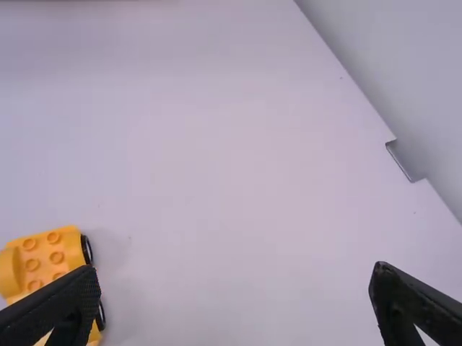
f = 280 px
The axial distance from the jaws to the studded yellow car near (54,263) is 0.087 m.
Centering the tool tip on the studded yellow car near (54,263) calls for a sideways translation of 0.132 m to the left.
